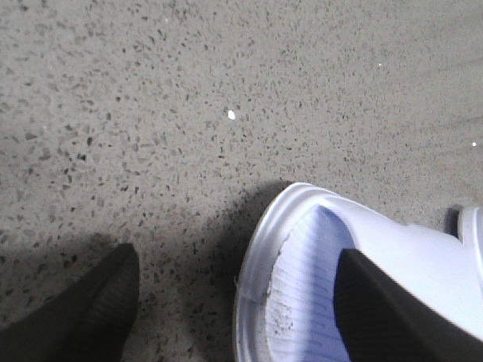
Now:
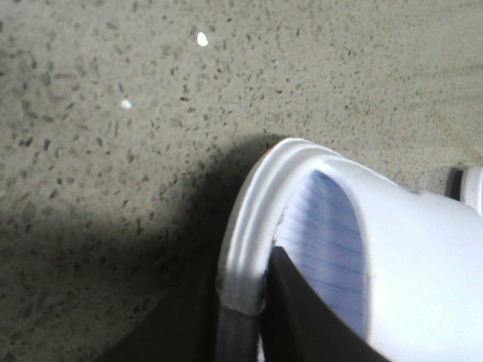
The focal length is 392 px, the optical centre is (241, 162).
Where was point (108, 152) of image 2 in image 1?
[173, 195]
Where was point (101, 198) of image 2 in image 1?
[170, 226]
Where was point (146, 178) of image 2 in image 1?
[198, 213]
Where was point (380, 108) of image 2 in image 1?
[374, 158]
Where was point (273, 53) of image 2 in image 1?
[283, 120]
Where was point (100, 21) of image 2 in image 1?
[166, 108]
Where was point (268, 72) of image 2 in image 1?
[280, 134]
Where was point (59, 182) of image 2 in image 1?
[144, 215]
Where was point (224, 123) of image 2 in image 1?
[250, 173]
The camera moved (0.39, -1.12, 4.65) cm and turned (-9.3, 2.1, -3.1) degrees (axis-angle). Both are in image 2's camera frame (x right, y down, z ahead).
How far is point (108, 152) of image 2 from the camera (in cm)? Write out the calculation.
In image 1: (173, 195)
Lens distortion: small
Without the rotation = (173, 195) rotated by (9.3, -2.1, 3.1) degrees = (158, 127)
Parallax in x = 158 - 108 = 50 px
Pixels from centre = 158 - 241 = -83 px
Depth = (focal length * move right - pixels from centre * move ahead) / parallax = (392 * 0.39 - (-83) * 4.65) / 50 = (152.88 - (-385.95)) / 50 = 538.83 / 50 = 10.8 cm
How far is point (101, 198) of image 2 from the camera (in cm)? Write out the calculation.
In image 1: (170, 226)
Lens distortion: small
Without the rotation = (170, 226) rotated by (9.3, -2.1, 3.1) degrees = (154, 158)
Parallax in x = 154 - 101 = 53 px
Pixels from centre = 154 - 241 = -87 px
Depth = (focal length * move right - pixels from centre * move ahead) / parallax = (392 * 0.39 - (-87) * 4.65) / 53 = (152.88 - (-404.55)) / 53 = 557.43 / 53 = 10.5 cm
